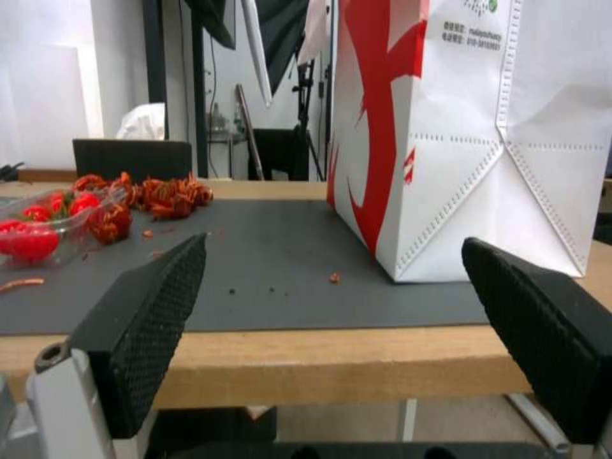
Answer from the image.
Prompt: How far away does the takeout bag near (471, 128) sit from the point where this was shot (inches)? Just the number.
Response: 9.9

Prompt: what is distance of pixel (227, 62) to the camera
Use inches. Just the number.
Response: 108.5

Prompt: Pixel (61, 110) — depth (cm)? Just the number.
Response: 72.4

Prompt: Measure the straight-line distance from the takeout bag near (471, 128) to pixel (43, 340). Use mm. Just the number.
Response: 326

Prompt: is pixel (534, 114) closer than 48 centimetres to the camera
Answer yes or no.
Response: yes

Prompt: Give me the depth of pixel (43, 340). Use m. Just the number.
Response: 0.193

